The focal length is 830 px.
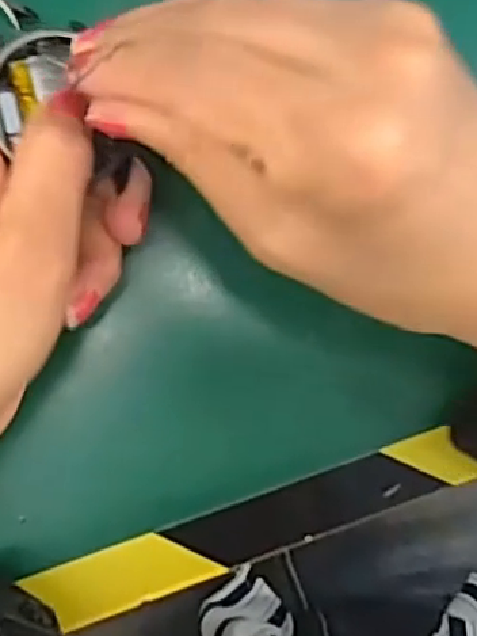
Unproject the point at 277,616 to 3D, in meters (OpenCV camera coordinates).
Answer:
(0.016, 0.136, 0.411)

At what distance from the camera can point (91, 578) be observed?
265 mm

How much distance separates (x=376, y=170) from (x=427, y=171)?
1.4cm

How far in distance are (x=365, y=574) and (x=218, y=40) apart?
33.3 cm

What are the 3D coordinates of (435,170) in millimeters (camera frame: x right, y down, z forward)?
(40, -31, 174)

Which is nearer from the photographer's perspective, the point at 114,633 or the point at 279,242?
the point at 279,242

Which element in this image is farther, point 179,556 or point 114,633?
point 114,633

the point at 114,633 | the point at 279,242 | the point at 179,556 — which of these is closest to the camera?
the point at 279,242

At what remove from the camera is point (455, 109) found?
6.94 inches

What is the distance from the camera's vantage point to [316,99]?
0.537ft

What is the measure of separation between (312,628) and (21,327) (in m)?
0.271

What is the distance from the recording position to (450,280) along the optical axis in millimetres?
201

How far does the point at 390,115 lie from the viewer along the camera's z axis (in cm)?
16.1

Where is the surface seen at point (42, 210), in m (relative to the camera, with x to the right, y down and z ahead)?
(-0.049, -0.027, 0.201)

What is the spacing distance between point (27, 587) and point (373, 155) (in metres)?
0.173

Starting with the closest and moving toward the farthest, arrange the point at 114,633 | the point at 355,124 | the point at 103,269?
the point at 355,124 < the point at 103,269 < the point at 114,633

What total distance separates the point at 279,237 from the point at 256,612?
0.265m

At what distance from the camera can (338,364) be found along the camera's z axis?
0.273 meters

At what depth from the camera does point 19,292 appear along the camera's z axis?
19.6 centimetres

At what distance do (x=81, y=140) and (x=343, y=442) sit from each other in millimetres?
129

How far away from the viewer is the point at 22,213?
20.0cm

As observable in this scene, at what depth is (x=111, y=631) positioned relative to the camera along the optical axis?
47.1 cm
